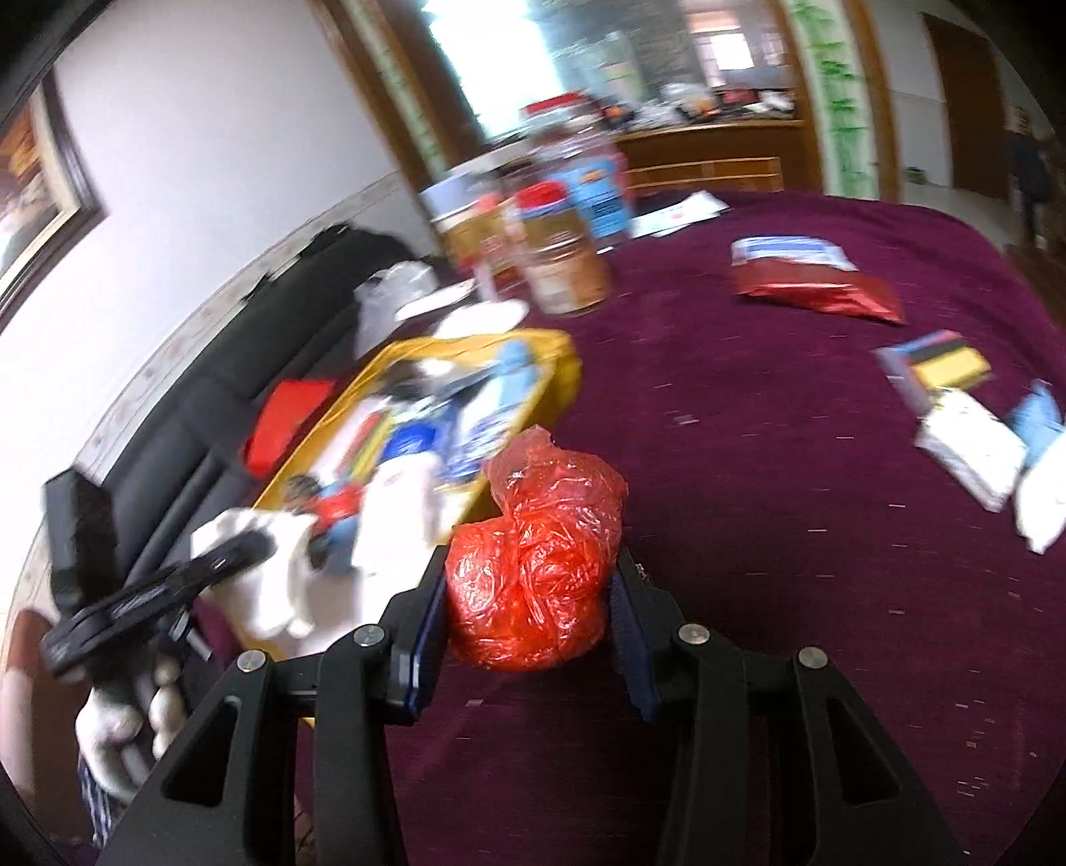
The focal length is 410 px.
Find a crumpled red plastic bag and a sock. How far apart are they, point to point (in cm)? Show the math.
Crumpled red plastic bag: pixel (540, 567), depth ≈ 9.9 cm
Sock: pixel (267, 587), depth ≈ 20.4 cm
Gap in the image plane ≈ 17.5 cm
Depth gap = 20.4 − 9.9 = 10.5 cm
Straight-line distance = √(gap in the image plane² + depth gap²) = √(17.5² + 10.5²) = 20.4 cm
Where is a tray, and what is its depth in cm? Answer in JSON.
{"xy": [567, 360], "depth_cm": 30.4}
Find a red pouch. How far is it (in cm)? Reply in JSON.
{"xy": [813, 280], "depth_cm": 28.2}
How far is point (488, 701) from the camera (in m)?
0.182
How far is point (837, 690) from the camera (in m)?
0.052
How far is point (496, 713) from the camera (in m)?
0.176
